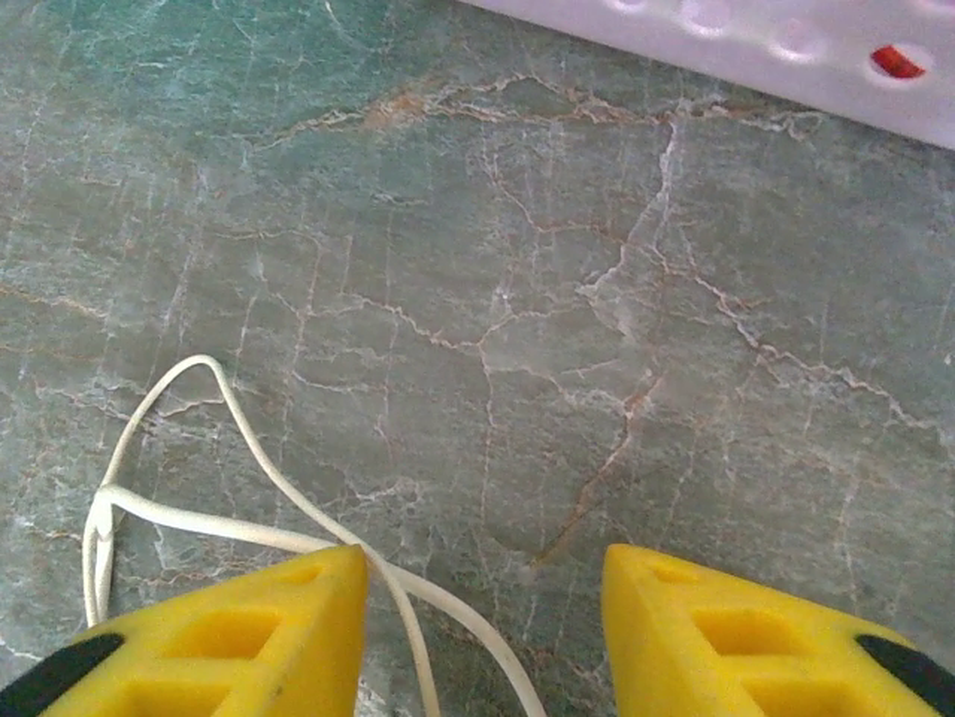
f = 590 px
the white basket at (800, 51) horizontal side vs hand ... right
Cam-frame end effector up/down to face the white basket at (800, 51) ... up
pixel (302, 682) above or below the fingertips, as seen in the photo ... below
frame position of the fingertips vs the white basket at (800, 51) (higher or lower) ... lower
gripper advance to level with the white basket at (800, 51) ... 38 mm
